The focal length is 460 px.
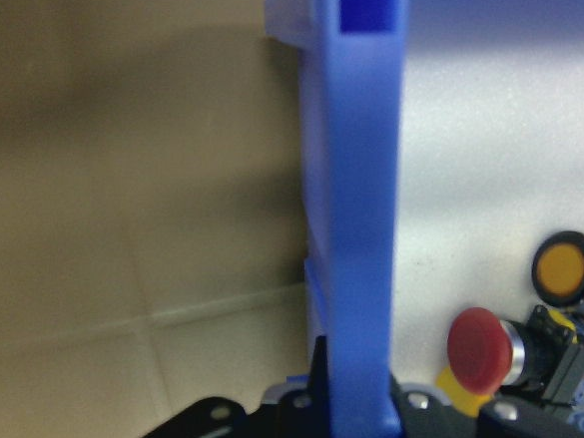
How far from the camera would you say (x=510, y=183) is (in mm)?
289

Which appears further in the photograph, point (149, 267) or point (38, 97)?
point (149, 267)

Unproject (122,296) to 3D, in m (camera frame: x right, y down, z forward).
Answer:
(-0.096, 0.044, 0.264)

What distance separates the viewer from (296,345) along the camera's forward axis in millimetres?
300

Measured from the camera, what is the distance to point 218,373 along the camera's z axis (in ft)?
0.967

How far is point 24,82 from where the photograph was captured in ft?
0.710

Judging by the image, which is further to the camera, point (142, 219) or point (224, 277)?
point (224, 277)

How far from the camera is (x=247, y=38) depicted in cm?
22.9

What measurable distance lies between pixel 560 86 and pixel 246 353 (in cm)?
25.3

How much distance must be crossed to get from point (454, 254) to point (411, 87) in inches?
4.49

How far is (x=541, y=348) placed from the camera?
29.3 cm

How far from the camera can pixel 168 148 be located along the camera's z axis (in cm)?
24.0

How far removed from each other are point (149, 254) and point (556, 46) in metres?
0.261

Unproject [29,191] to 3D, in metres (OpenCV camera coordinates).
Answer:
(-0.131, -0.014, 0.234)

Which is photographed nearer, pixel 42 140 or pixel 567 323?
pixel 42 140

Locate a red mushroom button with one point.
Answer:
(482, 347)

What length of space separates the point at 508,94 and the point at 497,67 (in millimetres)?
18

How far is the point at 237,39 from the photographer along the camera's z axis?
0.749 ft
